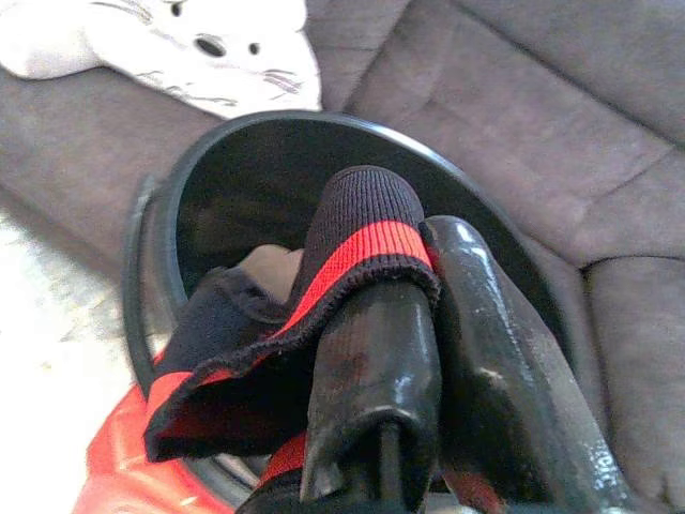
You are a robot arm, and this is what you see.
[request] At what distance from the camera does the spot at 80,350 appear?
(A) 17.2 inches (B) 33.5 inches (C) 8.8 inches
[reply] (B)
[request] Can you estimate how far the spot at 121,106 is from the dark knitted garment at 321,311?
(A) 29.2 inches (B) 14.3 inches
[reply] (A)
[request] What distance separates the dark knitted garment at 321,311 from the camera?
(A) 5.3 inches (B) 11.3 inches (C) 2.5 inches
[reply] (C)
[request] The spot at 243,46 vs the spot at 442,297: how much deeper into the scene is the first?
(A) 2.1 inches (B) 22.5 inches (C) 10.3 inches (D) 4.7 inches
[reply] (B)
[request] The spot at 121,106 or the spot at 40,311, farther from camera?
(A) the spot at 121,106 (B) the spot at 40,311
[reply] (B)
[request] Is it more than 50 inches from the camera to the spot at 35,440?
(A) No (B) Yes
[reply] (A)
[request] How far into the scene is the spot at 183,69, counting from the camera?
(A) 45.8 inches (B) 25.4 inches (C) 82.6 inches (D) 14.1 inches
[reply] (B)
